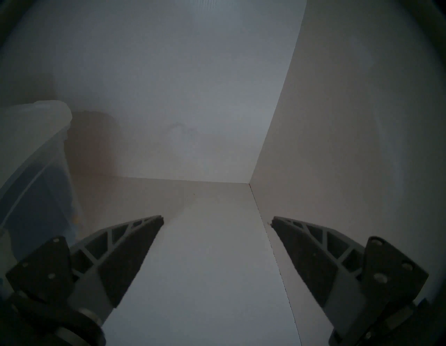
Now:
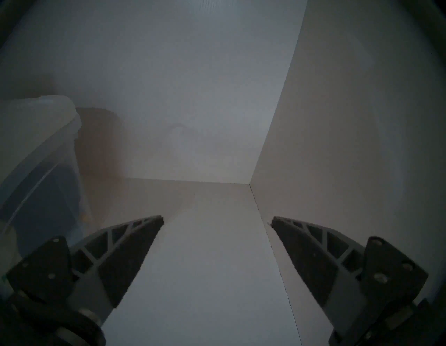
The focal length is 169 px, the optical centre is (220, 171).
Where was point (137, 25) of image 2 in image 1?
[136, 24]
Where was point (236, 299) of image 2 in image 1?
[235, 299]
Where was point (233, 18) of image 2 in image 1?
[233, 17]
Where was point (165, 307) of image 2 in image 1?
[165, 307]
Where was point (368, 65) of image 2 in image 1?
[368, 66]
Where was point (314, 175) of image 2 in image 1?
[313, 175]
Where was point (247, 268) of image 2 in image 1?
[247, 268]
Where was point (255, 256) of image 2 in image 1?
[254, 256]
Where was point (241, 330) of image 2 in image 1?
[240, 330]
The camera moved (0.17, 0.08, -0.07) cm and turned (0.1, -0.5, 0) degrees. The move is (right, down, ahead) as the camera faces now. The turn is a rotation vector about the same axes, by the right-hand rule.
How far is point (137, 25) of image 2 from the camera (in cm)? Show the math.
Same point in image 1: (136, 24)
Lens distortion: too large to triangulate
Depth by eye ≈ 24.4 cm
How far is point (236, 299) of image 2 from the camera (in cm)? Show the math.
Same point in image 1: (235, 299)
Lens distortion: too large to triangulate
Depth by eye ≈ 25.8 cm
